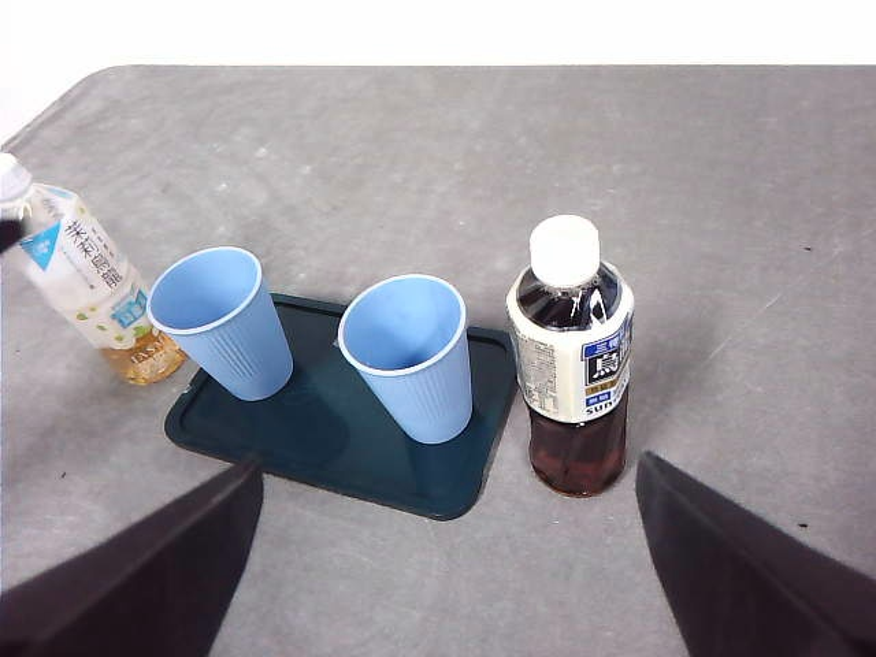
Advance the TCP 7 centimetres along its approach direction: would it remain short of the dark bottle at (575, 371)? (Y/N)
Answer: Y
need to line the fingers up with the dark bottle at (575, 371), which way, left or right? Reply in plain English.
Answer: The answer is right.
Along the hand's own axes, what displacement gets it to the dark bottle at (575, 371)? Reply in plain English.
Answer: Move the gripper 6.1 centimetres to the right, 5.8 centimetres down and 16.9 centimetres forward.
